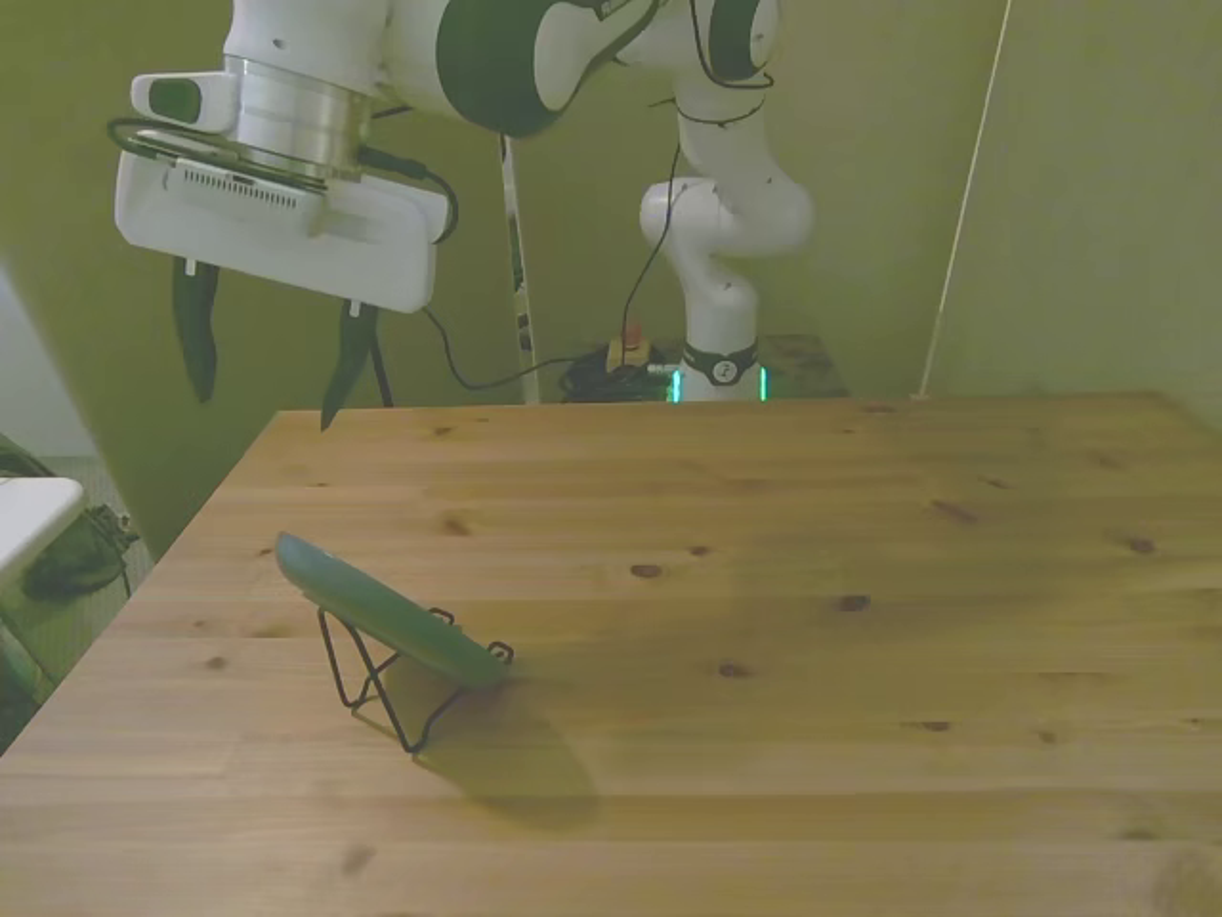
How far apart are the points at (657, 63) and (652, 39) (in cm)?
2.9
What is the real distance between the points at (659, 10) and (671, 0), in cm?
1.9
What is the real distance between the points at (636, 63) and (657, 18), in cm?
7.1
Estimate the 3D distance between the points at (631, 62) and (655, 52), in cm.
4.7
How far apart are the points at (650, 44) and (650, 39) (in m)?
0.006
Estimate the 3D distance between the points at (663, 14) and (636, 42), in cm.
5.2
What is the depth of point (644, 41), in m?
0.78
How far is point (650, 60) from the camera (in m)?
0.80
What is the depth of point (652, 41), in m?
0.78
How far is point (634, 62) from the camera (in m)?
0.82
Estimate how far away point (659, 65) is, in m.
0.80
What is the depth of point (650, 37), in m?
0.77
